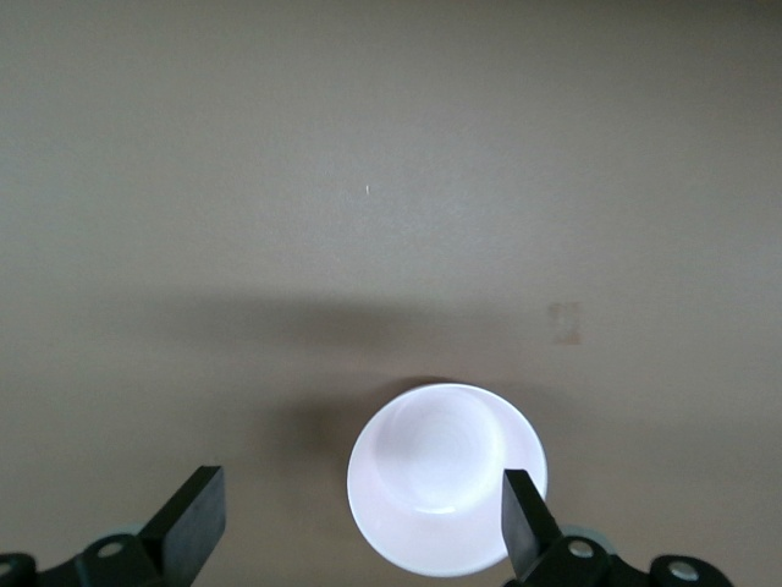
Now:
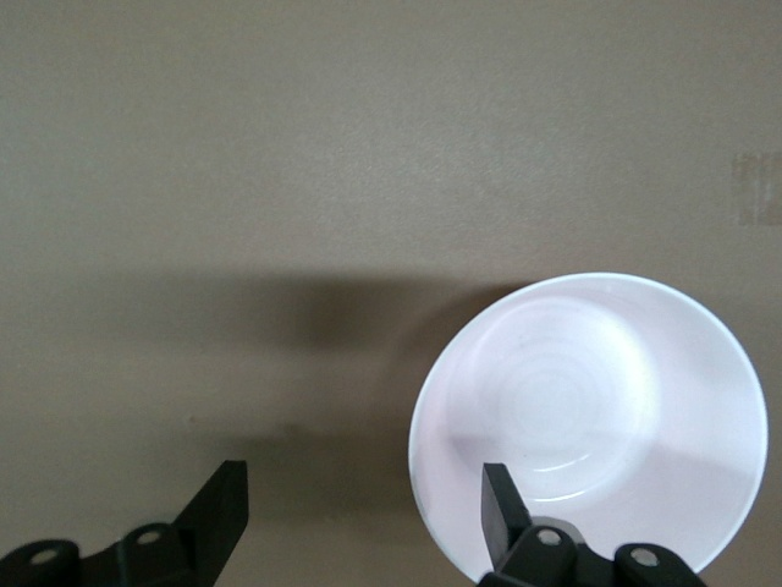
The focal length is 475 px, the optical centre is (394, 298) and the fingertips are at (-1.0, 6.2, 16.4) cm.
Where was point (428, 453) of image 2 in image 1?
[361, 468]
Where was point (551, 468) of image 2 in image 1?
[436, 491]
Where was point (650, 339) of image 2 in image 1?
[499, 418]
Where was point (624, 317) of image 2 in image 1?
[485, 403]
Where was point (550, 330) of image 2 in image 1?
[443, 407]
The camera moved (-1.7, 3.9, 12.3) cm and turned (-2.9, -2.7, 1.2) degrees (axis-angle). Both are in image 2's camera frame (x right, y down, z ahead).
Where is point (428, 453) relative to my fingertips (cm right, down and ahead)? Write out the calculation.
In image 1: (361, 468)
Lens distortion: small
Corrected for the turn = (361, 468) rotated by (2.9, 2.7, -1.2) degrees = (387, 441)
Disparity in x = 387 − 428 = -41 px
Pixels from centre = 387 − 394 = -7 px
Depth = (focal length × move right − pixels from centre × move ahead) ÷ disparity = (475 × (-1.7) − (-7) × 12.3) ÷ (-41) = (-807.5 − (-86.1)) ÷ (-41) = -721.4 ÷ (-41) = 17.6 cm
Right of the camera = (x − centre x) × depth ÷ focal length = (428 − 394) × 17.6 ÷ 475 = 1.3 cm
Down from the camera = (y − centre y) × depth ÷ focal length = (453 − 298) × 17.6 ÷ 475 = 5.7 cm
From the fingertips = (right, down, depth) − fingertips = (1.3, 5.7, 17.6) − (-1.0, 6.2, 16.4) = (2.3, -0.5, 1.2) cm
If I closed now, would that point be between the fingertips? maybe
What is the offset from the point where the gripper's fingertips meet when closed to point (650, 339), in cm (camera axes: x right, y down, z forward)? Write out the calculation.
In image 1: (499, 418)
Lens distortion: small
Corrected for the turn = (499, 418) rotated by (2.9, 2.7, -1.2) degrees = (524, 392)
Disparity in x = 524 − 650 = -126 px
Pixels from centre = 524 − 394 = 130 px
Depth = (focal length × move right − pixels from centre × move ahead) ÷ disparity = (475 × (-1.7) − 130 × 12.3) ÷ (-126) = (-807.5 − 1599) ÷ (-126) = -2406.5 ÷ (-126) = 19.1 cm
Right of the camera = (x − centre x) × depth ÷ focal length = (650 − 394) × 19.1 ÷ 475 = 10.3 cm
Down from the camera = (y − centre y) × depth ÷ focal length = (339 − 298) × 19.1 ÷ 475 = 1.6 cm
From the fingertips = (right, down, depth) − fingertips = (10.3, 1.6, 19.1) − (-1.0, 6.2, 16.4) = (11.3, -4.6, 2.7) cm
If I closed now, would that point be between the fingertips? no
